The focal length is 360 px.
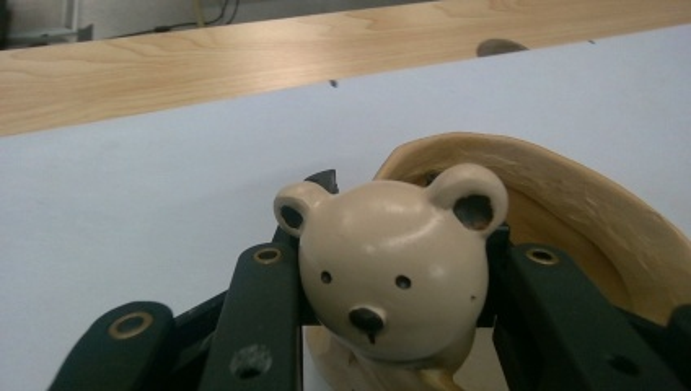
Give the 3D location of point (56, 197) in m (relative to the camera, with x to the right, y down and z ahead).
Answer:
(-0.131, 0.001, 0.159)

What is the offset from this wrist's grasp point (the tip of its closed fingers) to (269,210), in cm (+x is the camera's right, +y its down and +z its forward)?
(-4.5, 0.5, 5.3)

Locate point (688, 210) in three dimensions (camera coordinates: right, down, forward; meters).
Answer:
(0.180, 0.008, 0.184)

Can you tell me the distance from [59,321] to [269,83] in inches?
6.79

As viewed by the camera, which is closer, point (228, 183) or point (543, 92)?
point (228, 183)

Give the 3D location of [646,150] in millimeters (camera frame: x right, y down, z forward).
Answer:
(176, -26, 206)

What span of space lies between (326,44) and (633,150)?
0.211m

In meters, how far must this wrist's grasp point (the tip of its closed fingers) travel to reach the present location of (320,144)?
0.085

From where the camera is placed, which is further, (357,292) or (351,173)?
(351,173)

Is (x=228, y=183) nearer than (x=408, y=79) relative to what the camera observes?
Yes

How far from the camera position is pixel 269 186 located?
0.563ft

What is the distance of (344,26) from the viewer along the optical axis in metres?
0.280

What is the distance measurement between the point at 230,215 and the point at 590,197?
13.7 cm

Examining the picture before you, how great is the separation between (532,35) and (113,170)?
1.054 ft

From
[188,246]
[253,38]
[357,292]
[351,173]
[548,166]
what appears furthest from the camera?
[253,38]

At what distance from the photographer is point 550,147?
0.657ft

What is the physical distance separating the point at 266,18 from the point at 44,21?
0.794 metres

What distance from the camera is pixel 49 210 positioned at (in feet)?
0.510

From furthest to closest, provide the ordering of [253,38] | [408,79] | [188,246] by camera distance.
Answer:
1. [253,38]
2. [408,79]
3. [188,246]

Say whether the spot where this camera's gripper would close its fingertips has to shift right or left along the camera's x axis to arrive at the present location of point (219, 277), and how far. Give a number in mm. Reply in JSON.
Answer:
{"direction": "left", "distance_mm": 62}

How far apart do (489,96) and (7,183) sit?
258 millimetres

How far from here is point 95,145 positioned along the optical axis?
176mm

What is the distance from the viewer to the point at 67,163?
0.170 meters

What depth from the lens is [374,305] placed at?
2.68 inches

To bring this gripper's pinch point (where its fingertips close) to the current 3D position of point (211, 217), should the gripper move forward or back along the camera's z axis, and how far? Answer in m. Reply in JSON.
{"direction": "forward", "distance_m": 0.049}

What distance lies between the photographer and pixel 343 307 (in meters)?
0.071

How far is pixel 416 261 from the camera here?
2.66 inches
